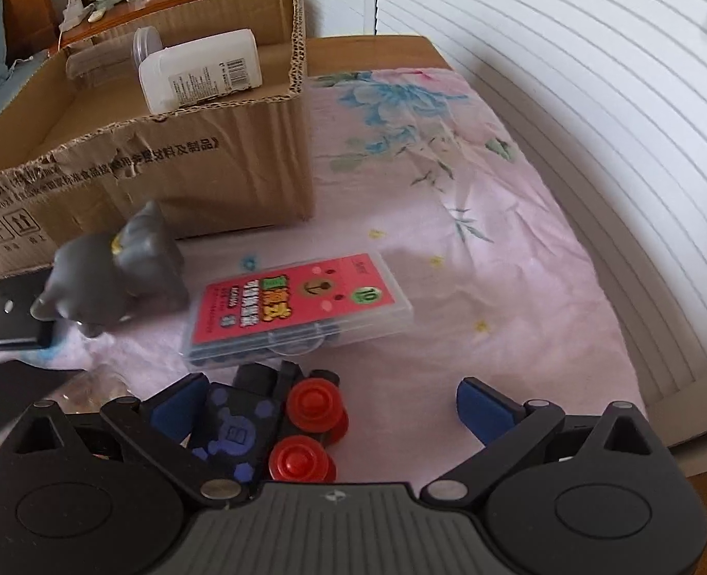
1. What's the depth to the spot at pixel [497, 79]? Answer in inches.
It's about 15.2 inches away.
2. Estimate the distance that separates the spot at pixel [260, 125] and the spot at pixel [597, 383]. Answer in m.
About 0.186 meters, straight-line.
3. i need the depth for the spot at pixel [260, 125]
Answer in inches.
The spot at pixel [260, 125] sits about 5.5 inches away.
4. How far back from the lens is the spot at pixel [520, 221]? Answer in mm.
About 196 millimeters.
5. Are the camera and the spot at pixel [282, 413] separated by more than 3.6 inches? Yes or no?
yes
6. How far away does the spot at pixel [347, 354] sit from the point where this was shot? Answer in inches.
6.3 inches.
